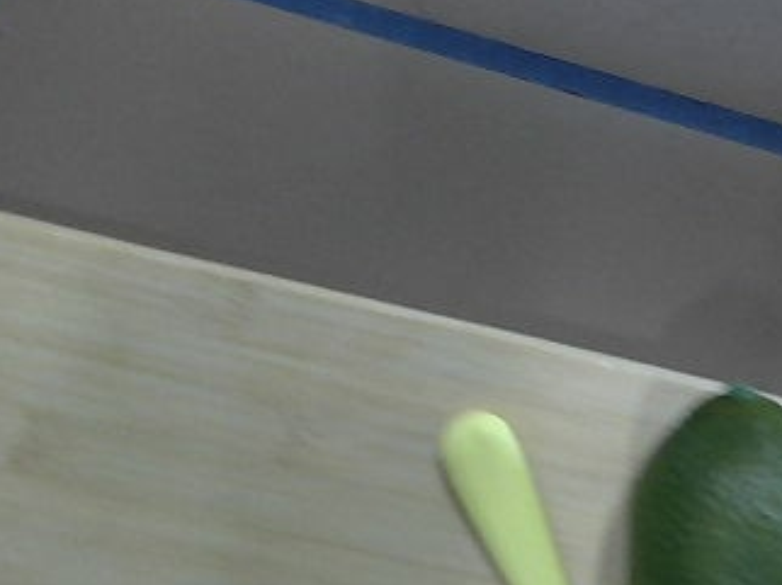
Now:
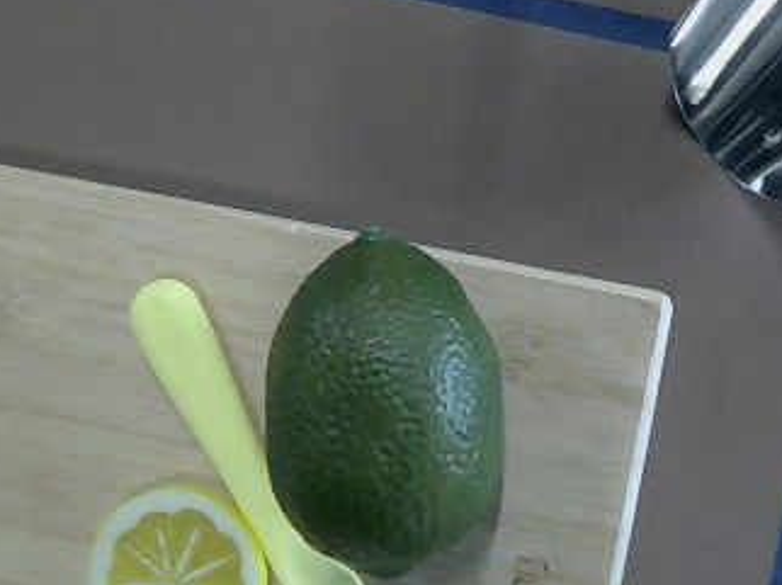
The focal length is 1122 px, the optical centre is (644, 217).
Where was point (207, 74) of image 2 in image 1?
[508, 197]
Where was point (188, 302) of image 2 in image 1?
[503, 435]
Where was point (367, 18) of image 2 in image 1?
[675, 154]
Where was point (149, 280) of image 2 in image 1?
[457, 410]
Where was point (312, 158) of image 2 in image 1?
[612, 290]
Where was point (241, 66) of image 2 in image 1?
[544, 192]
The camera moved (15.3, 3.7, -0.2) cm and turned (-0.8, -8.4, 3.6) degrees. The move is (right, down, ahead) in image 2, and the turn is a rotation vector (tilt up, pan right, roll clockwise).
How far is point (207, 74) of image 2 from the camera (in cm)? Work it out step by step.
In image 1: (508, 197)
Lens distortion: small
With the camera's turn undone = (508, 197) rotated by (0.8, 8.4, -3.6) degrees = (672, 185)
Shift in x = 672 - 207 = 465 px
Pixels from centre = 672 - 644 = 28 px
Depth = (focal length * move right - pixels from centre * move ahead) / shift = (1122 * 15.3 - 28 * (-0.2)) / 465 = (17166.6 - (-5.6)) / 465 = 17172.2 / 465 = 36.9 cm
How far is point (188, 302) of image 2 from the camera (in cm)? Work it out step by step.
In image 1: (503, 435)
Lens distortion: small
With the camera's turn undone = (503, 435) rotated by (0.8, 8.4, -3.6) degrees = (682, 421)
Shift in x = 682 - 188 = 494 px
Pixels from centre = 682 - 644 = 38 px
Depth = (focal length * move right - pixels from centre * move ahead) / shift = (1122 * 15.3 - 38 * (-0.2)) / 494 = (17166.6 - (-7.6)) / 494 = 17174.2 / 494 = 34.8 cm
